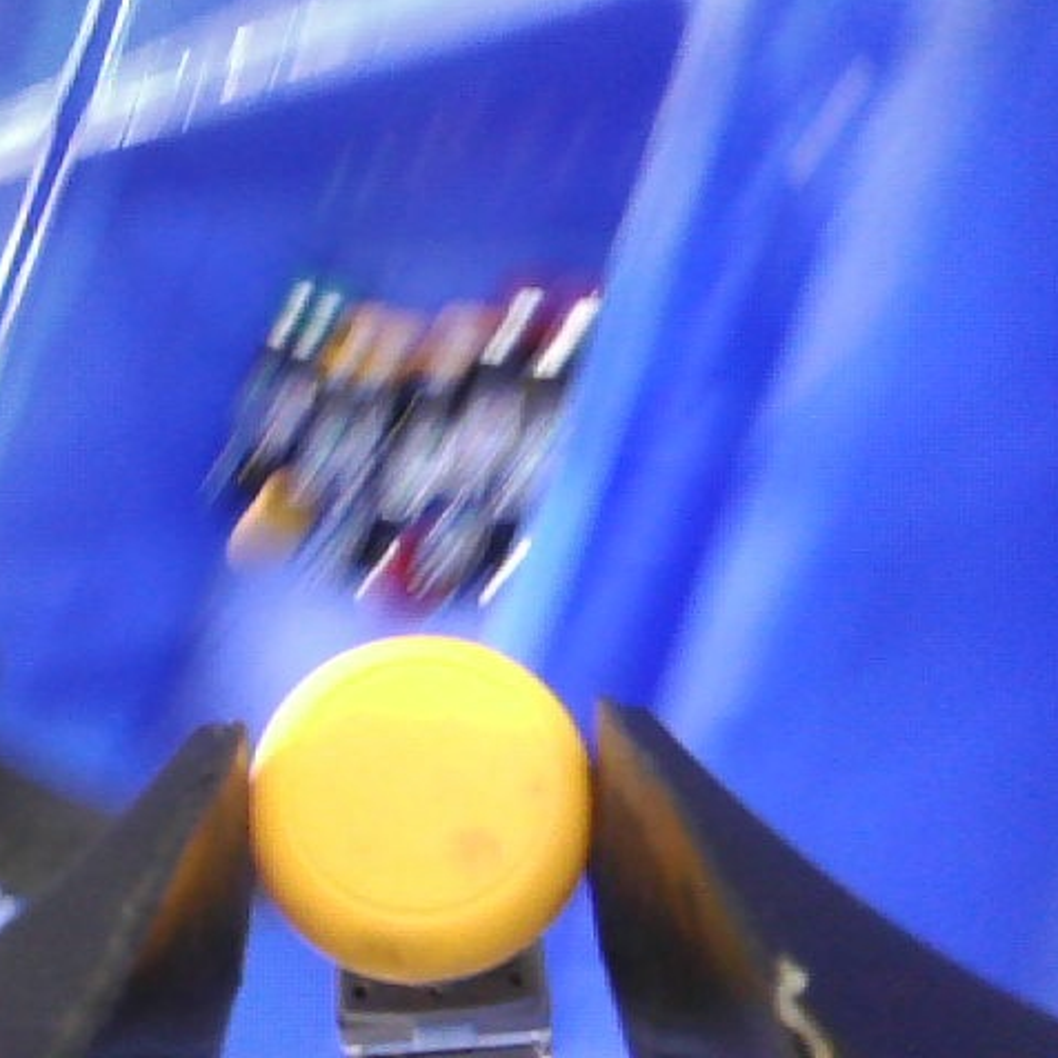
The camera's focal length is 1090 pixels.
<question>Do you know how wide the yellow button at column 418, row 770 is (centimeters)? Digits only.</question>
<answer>3.3</answer>
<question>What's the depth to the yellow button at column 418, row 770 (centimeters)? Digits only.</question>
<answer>10.6</answer>
